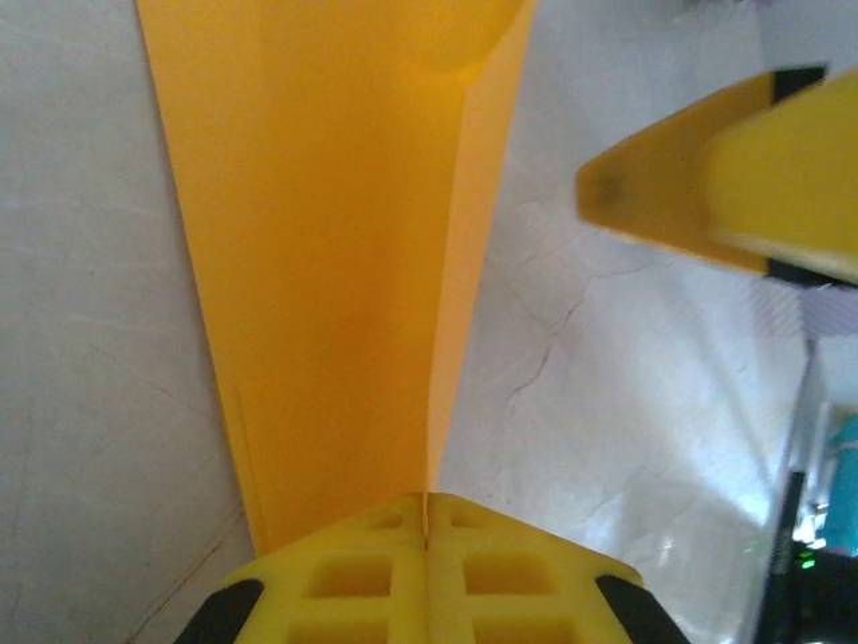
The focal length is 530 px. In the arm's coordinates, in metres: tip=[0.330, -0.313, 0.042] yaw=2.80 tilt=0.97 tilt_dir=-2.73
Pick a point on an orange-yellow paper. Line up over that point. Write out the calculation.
Orange-yellow paper: pixel (335, 128)
Going straight down, the gripper lands at: (354, 508)
Gap right in the image ≈ -0.010 m
Gap up in the image ≈ 0.076 m
Image right, in the arm's axes = (cos(yaw), sin(yaw)) = (cos(2.80), sin(2.80)) = (-0.942, 0.335)
Image up, in the arm's axes = (-sin(yaw), cos(yaw)) = (-0.335, -0.942)
Move = gap right * image right + gap up * image up = -0.010 * (-0.942, 0.335) + 0.076 * (-0.335, -0.942) = (-0.016, -0.075) m
Goal = tip + move = (0.330, -0.313) + (-0.016, -0.075) = (0.314, -0.388) m
Length of the move = sqrt((-0.016)^2 + (-0.075)^2) = 0.077 m
Lined up before moving (within 0.02 m)? 0.077 >= 0.02, so no
